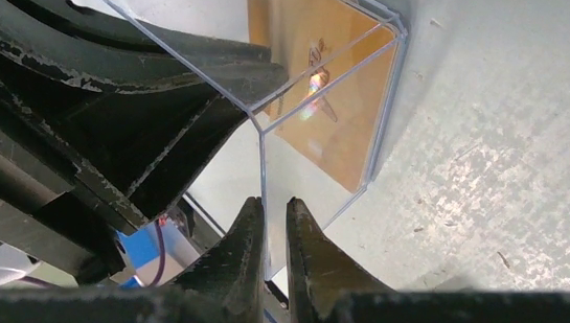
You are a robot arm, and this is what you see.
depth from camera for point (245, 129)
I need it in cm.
27

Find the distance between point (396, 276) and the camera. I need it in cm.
23

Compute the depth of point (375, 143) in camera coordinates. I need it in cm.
18

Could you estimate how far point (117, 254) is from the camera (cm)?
15

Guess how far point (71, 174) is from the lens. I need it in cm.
12

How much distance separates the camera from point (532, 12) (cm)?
11

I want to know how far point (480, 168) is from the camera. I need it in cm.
15

